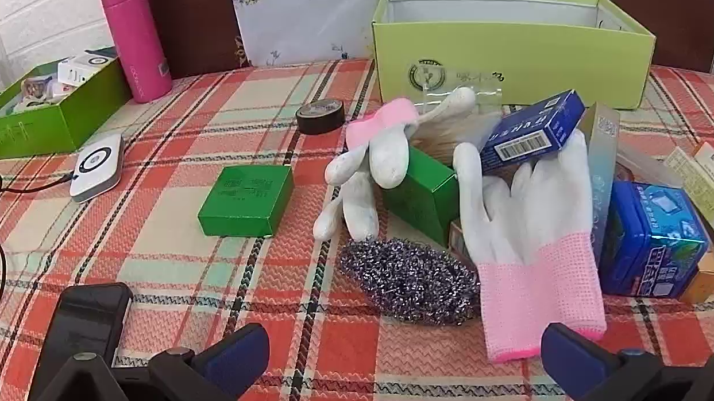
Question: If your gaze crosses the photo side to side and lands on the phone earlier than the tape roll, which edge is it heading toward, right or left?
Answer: right

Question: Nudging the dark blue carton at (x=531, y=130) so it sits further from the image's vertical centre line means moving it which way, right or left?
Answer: right

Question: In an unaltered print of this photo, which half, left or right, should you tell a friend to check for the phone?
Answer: left

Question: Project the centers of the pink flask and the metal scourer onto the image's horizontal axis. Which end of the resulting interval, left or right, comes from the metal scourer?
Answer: right

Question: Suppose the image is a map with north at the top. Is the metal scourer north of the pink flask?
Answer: no

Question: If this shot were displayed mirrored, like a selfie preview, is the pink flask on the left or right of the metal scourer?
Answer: right

